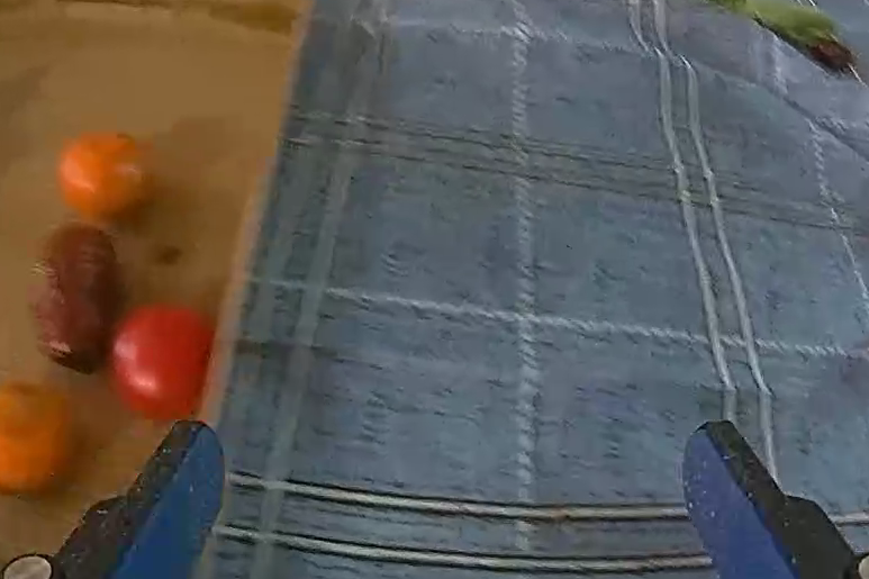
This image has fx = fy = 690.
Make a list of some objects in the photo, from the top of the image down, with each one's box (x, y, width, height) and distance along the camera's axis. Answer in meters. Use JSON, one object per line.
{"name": "orange fruit", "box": [58, 133, 92, 86], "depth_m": 0.205}
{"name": "dried red date", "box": [34, 224, 87, 148], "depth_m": 0.172}
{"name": "red tomato", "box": [111, 305, 103, 115], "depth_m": 0.166}

